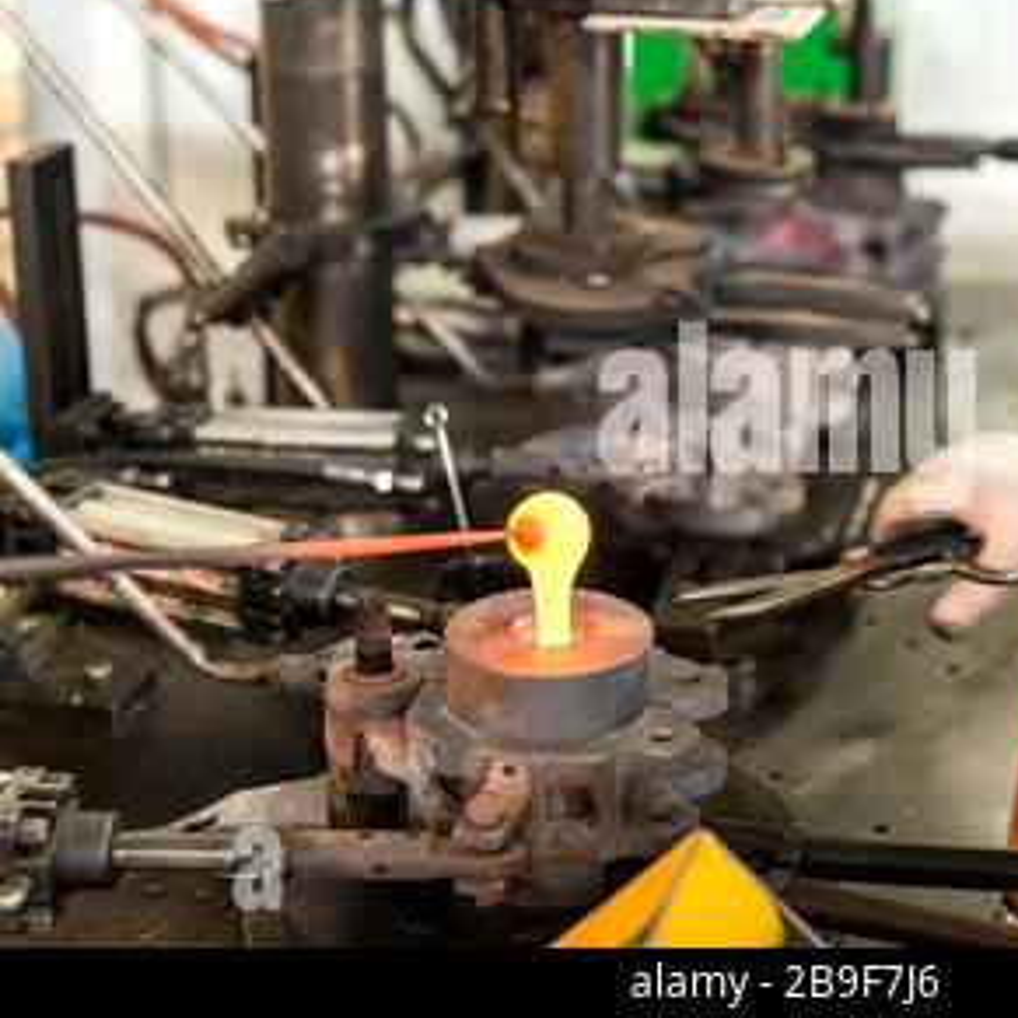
Does the rusty metal part at pixel <533, 746> have a width larger than 0.33 m? Answer yes or no.
no

How far is it from the metal lever at pixel <911, 862> over to the rusty metal part at pixel <533, 746>? Reply in plain English.
Measured point to point, the metal lever at pixel <911, 862> and the rusty metal part at pixel <533, 746> are 0.20 m apart.

What's the distance between the metal tongs at pixel <879, 571> and the metal pipe at pixel <334, 183>? Reply in plain English.
The distance separating the metal tongs at pixel <879, 571> and the metal pipe at pixel <334, 183> is roughly 0.53 m.

